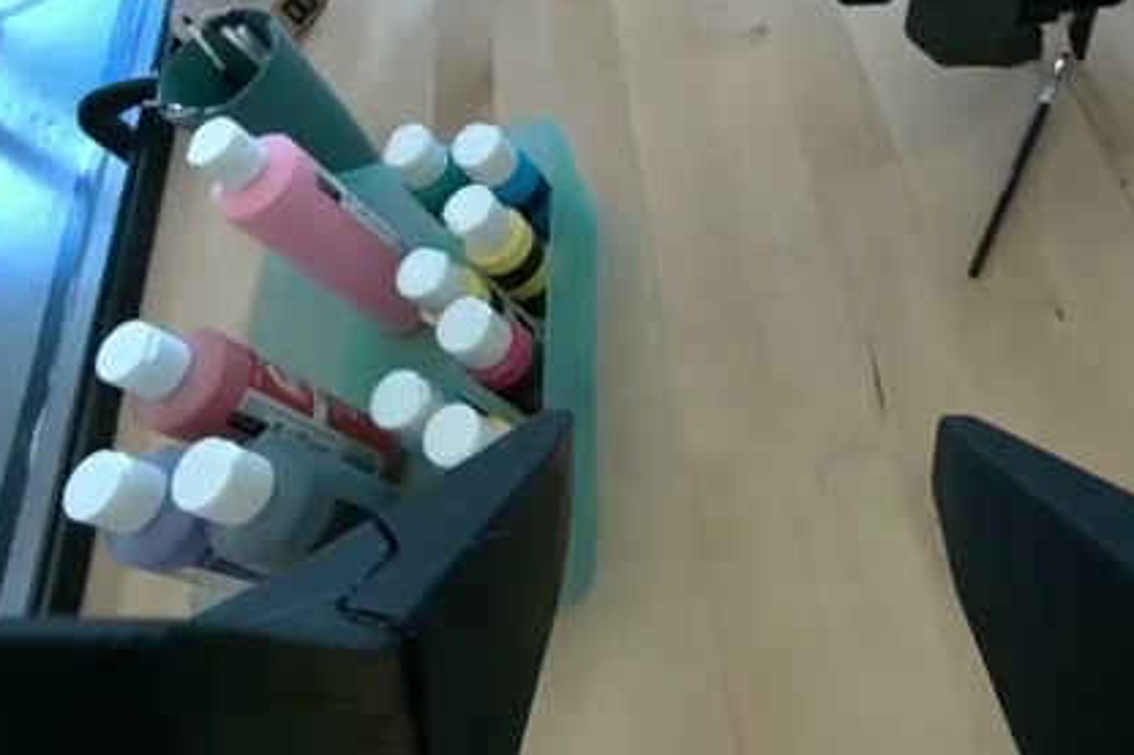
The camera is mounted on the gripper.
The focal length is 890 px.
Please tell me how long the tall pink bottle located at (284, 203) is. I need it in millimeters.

Roughly 155 mm.

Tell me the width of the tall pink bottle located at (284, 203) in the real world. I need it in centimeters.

Roughly 4.5 cm.

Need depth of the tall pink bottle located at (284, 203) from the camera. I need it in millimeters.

Roughly 421 mm.

